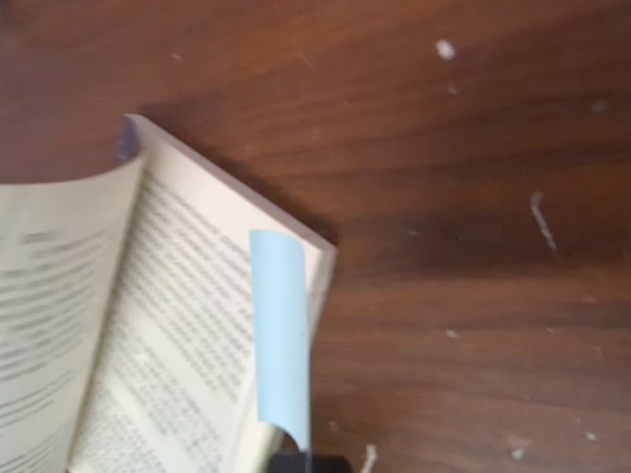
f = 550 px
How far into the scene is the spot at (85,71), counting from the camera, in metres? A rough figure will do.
around 0.28 metres

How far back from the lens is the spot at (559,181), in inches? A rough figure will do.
around 5 inches

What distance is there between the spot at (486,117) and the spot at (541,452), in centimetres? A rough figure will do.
around 8 centimetres

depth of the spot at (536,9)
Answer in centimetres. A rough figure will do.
around 14 centimetres

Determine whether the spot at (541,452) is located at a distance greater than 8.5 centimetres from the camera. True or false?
true

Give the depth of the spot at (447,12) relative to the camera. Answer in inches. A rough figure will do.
around 6 inches

